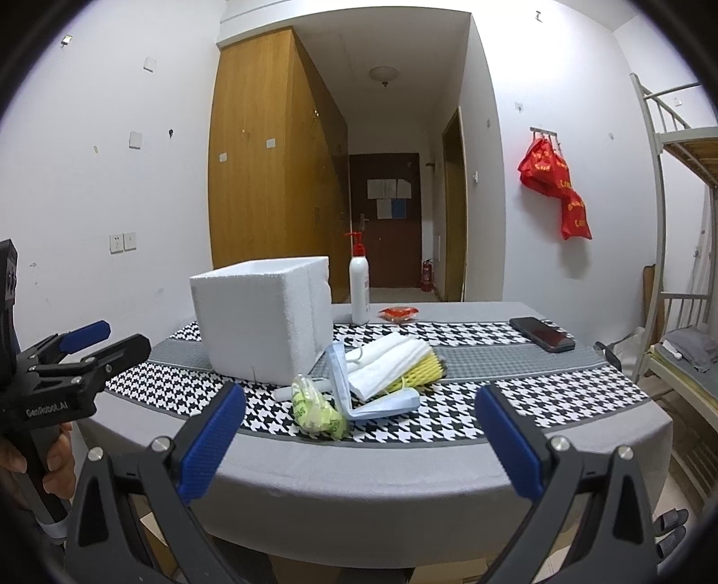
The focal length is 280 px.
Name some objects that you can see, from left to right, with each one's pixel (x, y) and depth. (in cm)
1. white foam box: [270, 321], 32.5 cm
2. wooden wardrobe: [278, 171], 139.7 cm
3. green plastic packet: [312, 411], 25.7 cm
4. white pump bottle: [359, 265], 54.0 cm
5. white folded cloth: [365, 382], 30.0 cm
6. red snack packet: [395, 314], 57.1 cm
7. blue face mask: [404, 400], 27.7 cm
8. red fire extinguisher: [427, 278], 366.7 cm
9. yellow foam net: [429, 369], 32.2 cm
10. red plastic bag: [537, 170], 103.2 cm
11. black smartphone: [550, 339], 40.7 cm
12. red plastic bag: [574, 221], 109.4 cm

